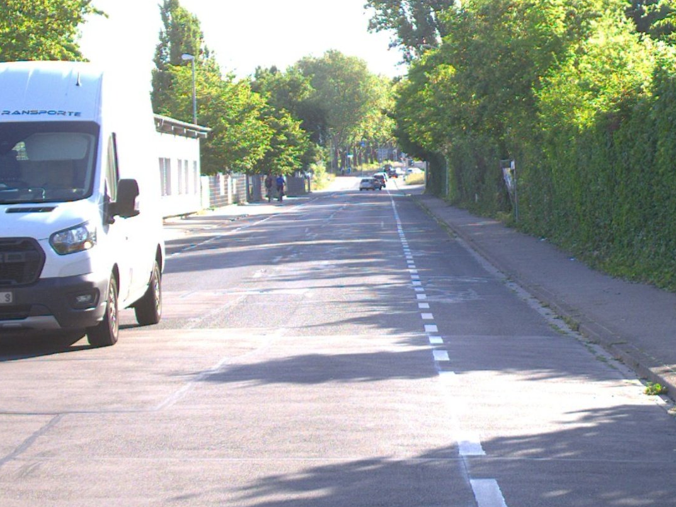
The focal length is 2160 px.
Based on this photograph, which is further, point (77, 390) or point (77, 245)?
point (77, 245)

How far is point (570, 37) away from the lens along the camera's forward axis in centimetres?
4855

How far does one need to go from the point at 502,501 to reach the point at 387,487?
0.84 m

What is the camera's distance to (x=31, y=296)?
19360mm

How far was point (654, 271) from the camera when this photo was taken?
3128cm

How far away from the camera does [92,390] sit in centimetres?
1615

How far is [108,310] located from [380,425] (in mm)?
6260

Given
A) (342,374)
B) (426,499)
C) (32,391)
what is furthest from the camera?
(342,374)

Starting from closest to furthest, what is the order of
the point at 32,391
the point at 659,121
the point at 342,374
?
the point at 32,391 < the point at 342,374 < the point at 659,121

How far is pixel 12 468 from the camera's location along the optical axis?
11982 millimetres

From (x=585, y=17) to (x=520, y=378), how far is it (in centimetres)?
3430

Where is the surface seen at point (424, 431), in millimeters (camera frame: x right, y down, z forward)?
(532, 1088, 13289)

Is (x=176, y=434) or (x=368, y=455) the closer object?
(x=368, y=455)

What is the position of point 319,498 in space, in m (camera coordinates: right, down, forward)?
(-0.09, 1.19, 10.63)

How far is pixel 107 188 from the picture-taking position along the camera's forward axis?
21.5m

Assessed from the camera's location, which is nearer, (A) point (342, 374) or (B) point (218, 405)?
(B) point (218, 405)

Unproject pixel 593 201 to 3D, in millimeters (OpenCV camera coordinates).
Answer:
(4921, -992, 41411)

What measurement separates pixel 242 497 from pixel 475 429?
286 centimetres

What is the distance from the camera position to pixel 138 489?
1112cm

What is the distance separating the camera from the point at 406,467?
11798 millimetres

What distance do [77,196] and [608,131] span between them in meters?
17.9

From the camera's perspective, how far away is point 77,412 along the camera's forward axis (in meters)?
14.7

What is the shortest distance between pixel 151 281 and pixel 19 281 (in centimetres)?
168
